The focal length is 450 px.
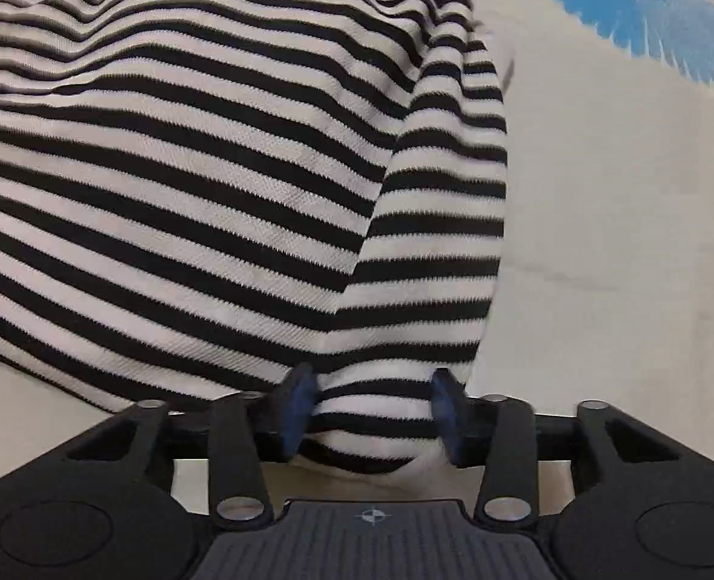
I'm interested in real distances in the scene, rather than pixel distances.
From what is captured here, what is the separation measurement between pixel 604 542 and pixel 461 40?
0.691ft

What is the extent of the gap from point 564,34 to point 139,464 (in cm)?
31.8

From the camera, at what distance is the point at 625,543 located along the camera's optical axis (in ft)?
0.149

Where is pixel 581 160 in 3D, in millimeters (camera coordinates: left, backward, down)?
(-119, -214, -68)

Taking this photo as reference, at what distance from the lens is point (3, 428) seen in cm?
15.7

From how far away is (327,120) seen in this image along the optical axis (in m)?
0.176

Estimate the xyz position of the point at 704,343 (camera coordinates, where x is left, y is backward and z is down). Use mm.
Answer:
(-182, -187, 30)

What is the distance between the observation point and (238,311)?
162 millimetres

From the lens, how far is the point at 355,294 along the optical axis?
17.0 cm

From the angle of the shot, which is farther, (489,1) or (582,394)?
(489,1)

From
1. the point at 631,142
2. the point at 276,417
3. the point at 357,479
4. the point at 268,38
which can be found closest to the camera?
the point at 276,417

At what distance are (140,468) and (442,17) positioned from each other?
0.736 feet

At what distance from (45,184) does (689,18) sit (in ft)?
1.601

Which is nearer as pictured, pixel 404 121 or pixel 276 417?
pixel 276 417

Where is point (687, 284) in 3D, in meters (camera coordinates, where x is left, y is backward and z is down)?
(-0.176, -0.196, -0.001)

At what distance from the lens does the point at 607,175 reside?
213 mm

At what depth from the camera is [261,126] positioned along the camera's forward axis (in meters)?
0.169

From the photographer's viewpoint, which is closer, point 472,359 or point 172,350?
point 172,350

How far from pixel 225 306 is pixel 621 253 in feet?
0.608

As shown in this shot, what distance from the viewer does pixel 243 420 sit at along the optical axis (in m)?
0.088

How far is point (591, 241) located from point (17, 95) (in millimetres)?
317

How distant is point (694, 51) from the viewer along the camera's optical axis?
25.5 cm

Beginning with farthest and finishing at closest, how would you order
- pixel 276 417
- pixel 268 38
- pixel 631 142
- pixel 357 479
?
pixel 631 142 → pixel 268 38 → pixel 357 479 → pixel 276 417
